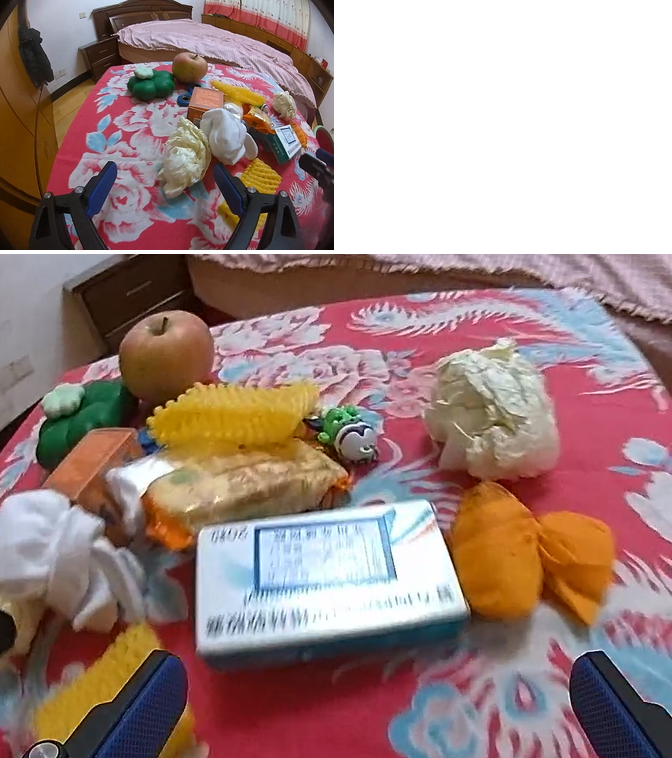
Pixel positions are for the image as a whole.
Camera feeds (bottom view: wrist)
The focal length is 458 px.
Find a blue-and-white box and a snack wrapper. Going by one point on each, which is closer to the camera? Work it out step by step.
Blue-and-white box: at (326, 580), depth ≈ 15.1 cm
Snack wrapper: at (238, 483), depth ≈ 18.0 cm
Compare the depths: 15.1 < 18.0
Closer: blue-and-white box
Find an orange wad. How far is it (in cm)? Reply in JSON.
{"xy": [526, 565], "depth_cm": 15.1}
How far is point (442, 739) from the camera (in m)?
0.14
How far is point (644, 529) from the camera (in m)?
0.18
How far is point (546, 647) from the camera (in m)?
0.15
